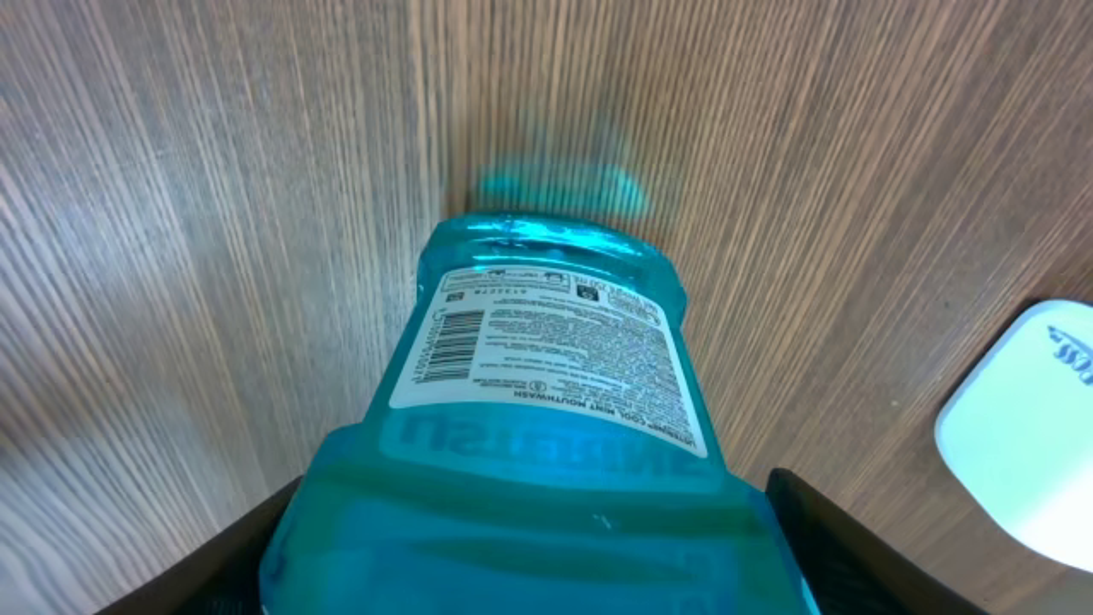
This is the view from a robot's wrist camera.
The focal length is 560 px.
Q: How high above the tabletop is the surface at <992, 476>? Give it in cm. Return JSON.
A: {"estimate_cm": 4}
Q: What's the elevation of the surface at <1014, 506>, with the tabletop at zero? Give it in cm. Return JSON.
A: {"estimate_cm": 5}
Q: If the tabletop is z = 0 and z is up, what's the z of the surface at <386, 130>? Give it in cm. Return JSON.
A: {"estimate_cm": 0}
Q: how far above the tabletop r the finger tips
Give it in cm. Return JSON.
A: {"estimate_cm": 11}
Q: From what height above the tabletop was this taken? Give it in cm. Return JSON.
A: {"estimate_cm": 16}
